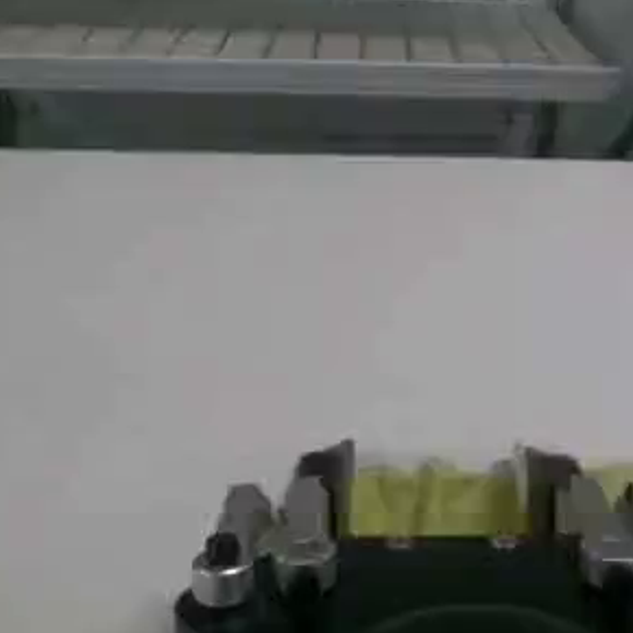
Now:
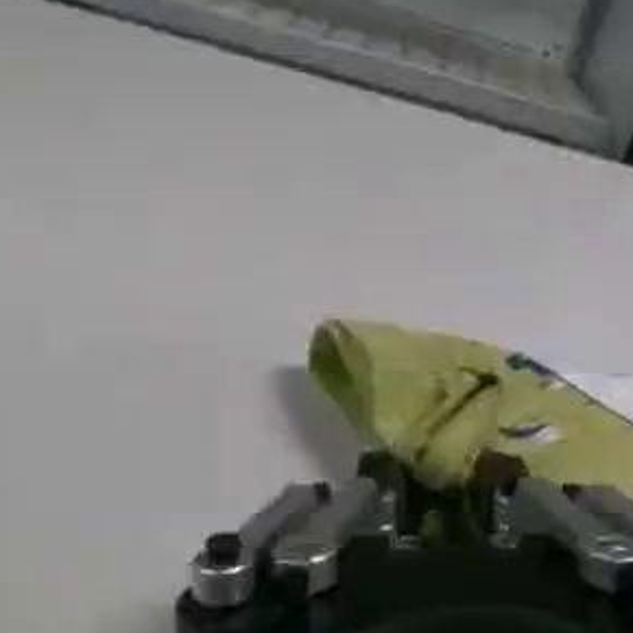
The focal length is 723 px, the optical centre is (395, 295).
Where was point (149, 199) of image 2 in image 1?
out of view
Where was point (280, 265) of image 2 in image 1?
out of view
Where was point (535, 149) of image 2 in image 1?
[572, 178]
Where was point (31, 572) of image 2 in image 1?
out of view
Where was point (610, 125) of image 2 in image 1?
[622, 69]
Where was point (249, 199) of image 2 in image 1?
[169, 499]
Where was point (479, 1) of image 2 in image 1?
out of view
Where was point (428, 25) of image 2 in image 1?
out of view
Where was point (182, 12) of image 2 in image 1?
[88, 69]
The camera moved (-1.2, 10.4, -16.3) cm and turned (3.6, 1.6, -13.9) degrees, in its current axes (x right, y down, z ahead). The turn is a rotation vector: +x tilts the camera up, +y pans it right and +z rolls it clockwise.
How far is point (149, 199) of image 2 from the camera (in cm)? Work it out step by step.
In image 1: out of view, so can't triangulate
Depth by eye ≈ 34.1 cm
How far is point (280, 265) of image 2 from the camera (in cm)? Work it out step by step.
In image 1: out of view, so can't triangulate
Depth by eye ≈ 32.2 cm
